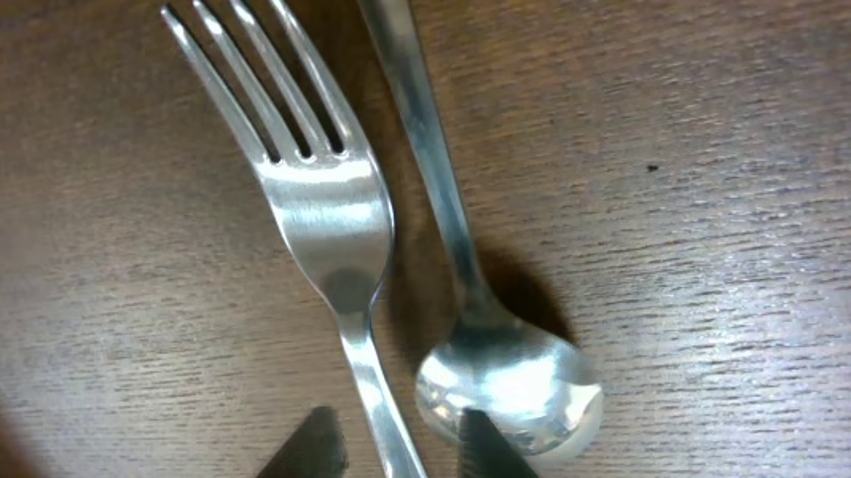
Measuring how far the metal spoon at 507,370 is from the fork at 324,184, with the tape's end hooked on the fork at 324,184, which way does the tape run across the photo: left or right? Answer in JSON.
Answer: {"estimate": "right"}
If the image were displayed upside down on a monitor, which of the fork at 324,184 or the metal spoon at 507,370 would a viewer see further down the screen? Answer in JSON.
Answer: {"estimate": "the fork"}
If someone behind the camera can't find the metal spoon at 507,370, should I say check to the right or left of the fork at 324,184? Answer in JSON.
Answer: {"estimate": "right"}
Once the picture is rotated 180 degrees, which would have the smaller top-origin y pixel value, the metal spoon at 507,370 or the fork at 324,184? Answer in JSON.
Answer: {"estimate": "the metal spoon"}
